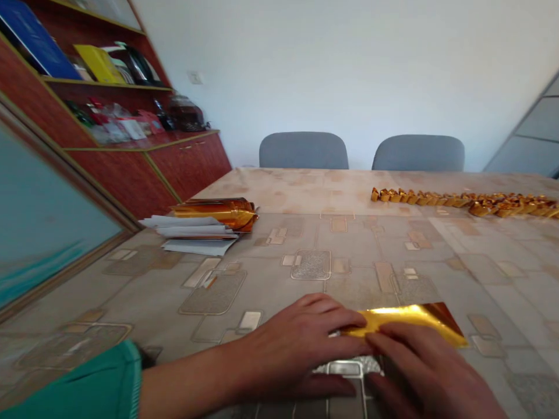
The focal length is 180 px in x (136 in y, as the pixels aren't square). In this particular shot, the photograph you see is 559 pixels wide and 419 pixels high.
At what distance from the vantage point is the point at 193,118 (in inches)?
61.97

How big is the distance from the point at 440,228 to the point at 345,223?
0.224 metres

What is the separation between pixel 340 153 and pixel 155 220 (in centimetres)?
74.2

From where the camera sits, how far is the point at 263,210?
0.507 metres

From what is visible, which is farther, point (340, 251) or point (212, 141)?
point (212, 141)

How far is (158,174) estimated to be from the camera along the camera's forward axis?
1.286 m

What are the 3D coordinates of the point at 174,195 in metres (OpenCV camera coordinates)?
(-0.642, -0.120, 1.405)

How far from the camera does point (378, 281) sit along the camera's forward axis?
26.8 centimetres

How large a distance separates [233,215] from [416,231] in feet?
1.379

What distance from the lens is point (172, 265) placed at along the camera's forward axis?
38.3 centimetres

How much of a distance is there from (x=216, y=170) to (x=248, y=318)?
1.724 meters

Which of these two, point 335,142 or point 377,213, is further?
point 335,142

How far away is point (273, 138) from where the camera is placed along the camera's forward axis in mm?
835

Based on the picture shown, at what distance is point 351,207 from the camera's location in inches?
18.49

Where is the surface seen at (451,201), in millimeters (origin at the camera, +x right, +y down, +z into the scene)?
(468, -30, 401)

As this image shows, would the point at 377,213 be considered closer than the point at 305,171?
Yes

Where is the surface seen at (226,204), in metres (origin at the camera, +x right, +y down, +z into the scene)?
(-0.111, -0.016, 0.458)

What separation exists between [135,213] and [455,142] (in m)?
2.063

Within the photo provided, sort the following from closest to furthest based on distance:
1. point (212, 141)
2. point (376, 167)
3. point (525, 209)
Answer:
point (525, 209)
point (376, 167)
point (212, 141)

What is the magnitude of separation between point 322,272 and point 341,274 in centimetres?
3.3

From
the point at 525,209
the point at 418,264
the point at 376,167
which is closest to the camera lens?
the point at 418,264

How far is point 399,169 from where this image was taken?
69.3 centimetres

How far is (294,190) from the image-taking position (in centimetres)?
59.8
